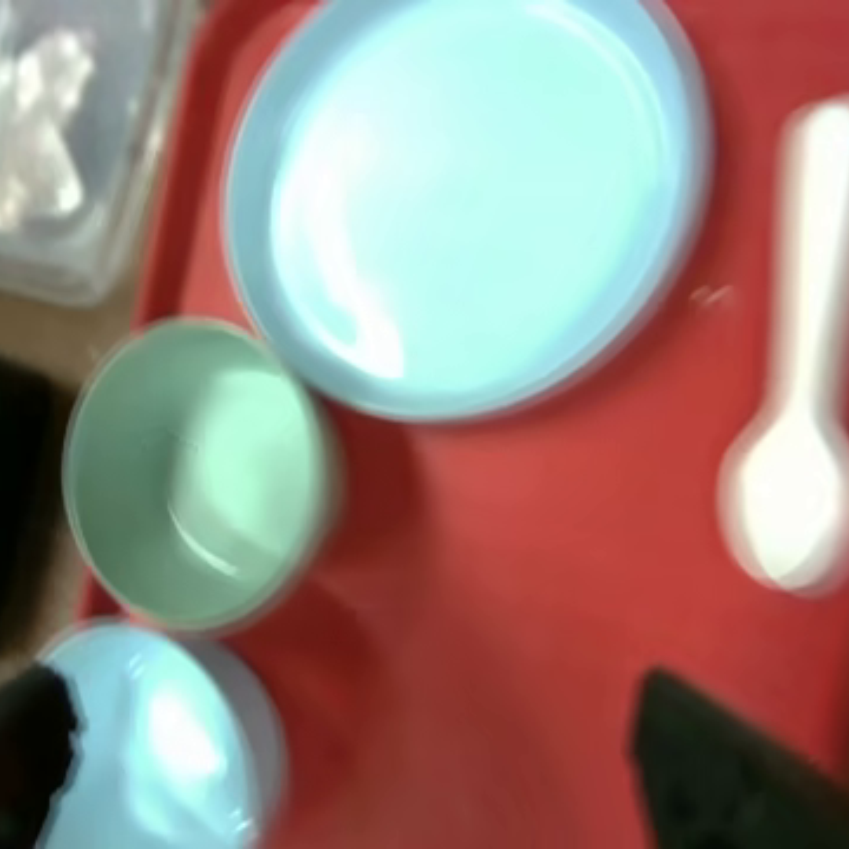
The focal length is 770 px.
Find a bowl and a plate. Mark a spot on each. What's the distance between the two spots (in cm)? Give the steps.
Bowl: pixel (196, 456), depth ≈ 34.7 cm
Plate: pixel (468, 175), depth ≈ 30.6 cm
Gap across the image ≈ 16.3 cm
Depth gap = 34.7 − 30.6 = 4.1 cm
Distance = √(gap across the image² + depth gap²) = √(16.3² + 4.1²) = 16.8 cm
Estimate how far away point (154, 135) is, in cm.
36.8
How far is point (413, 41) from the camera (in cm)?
31.8
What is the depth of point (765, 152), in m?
0.261
